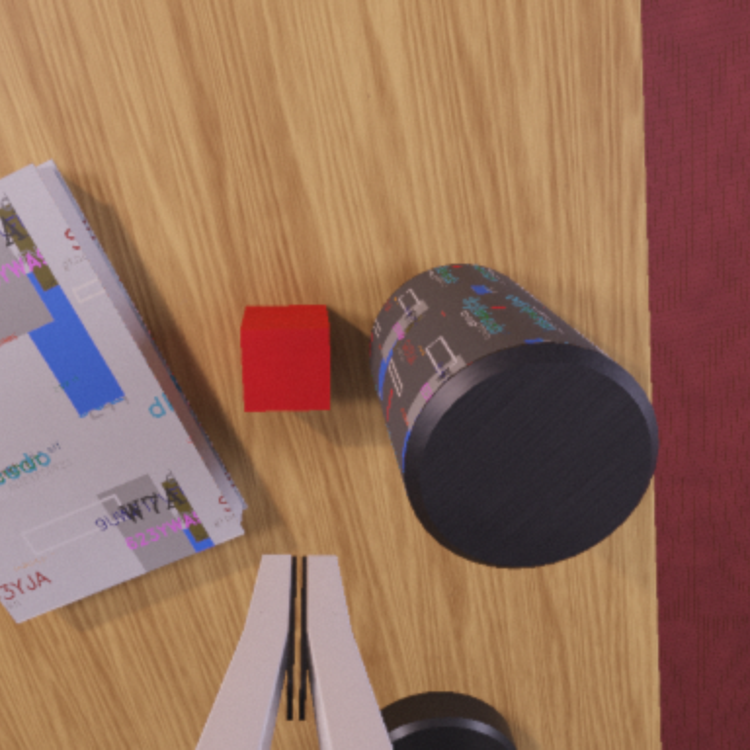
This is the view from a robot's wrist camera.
[request] What's the distance from my viewpoint to the can at (506, 420)? Answer in a sentence.
[reply] The distance from the camera to the can at (506, 420) comes out to 7.5 in.
[request] How much does the wrist need to advance for the fingertips to be even with the book at (22, 395)? Answer in a sentence.
[reply] The axial distance from the jaws to the book at (22, 395) is 5.0 in.
[request] Which way, and how far, should the hand shift sideways to be centered on the book at (22, 395)? Answer in a sentence.
[reply] Seen from the wrist camera, the book at (22, 395) is offset from the fingertips by 4.5 in left.
[request] left/right + up/down from the gripper axis to the surface at (168, 305)
Answer in a sentence.
[reply] The planar move that aligns the end effector with the surface at (168, 305) is 2.2 in left and 0.9 in up.
[request] Does the can at (506, 420) appear on the right-hand side relative to the gripper? Answer yes or no.
[reply] Yes.
